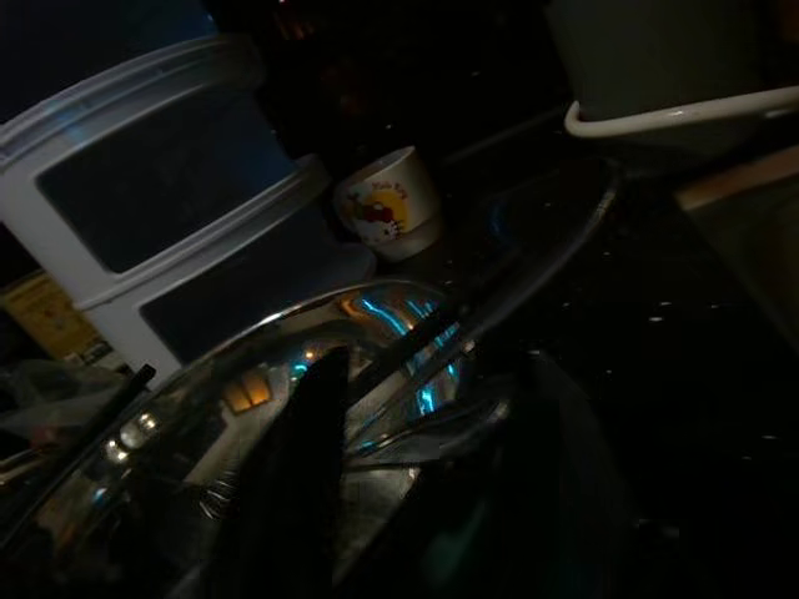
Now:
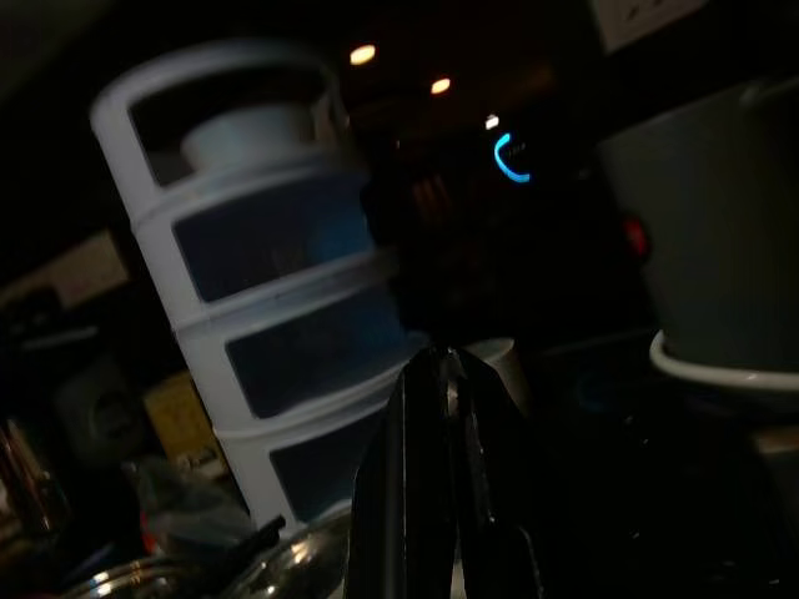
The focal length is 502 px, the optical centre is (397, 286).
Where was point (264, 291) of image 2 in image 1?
[72, 105]
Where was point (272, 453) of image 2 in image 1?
[143, 307]
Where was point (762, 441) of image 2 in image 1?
[683, 197]
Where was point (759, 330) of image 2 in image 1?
[682, 61]
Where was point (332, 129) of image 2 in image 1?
out of view
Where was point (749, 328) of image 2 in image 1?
[671, 62]
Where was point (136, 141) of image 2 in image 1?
out of view
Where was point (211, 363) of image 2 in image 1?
[32, 215]
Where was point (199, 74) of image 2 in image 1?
out of view
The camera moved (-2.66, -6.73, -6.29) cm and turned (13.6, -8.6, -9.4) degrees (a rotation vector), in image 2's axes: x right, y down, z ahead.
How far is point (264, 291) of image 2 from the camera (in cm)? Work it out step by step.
Same point in image 1: (72, 105)
Lens distortion: small
Corrected for the turn = (72, 105) rotated by (-13.6, 8.6, 9.4) degrees = (205, 202)
Shift in y = 202 − 291 = -89 px
Pixels from centre = 202 − 286 = -84 px
Depth = (focal length × move down − pixels from centre × move ahead) / shift = (502 × (-6.73) − (-84) × (-6.29)) / (-89) = (-3378.46 − 528.36) / (-89) = -3906.82 / (-89) = 43.9 cm
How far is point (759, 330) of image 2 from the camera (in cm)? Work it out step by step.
Same point in image 1: (682, 61)
Lens distortion: small
Corrected for the turn = (682, 61) rotated by (-13.6, 8.6, 9.4) degrees = (793, 233)
Shift in y = 233 − 330 = -97 px
Pixels from centre = 233 − 286 = -53 px
Depth = (focal length × move down − pixels from centre × move ahead) / shift = (502 × (-6.73) − (-53) × (-6.29)) / (-97) = (-3378.46 − 333.37) / (-97) = -3711.83 / (-97) = 38.3 cm
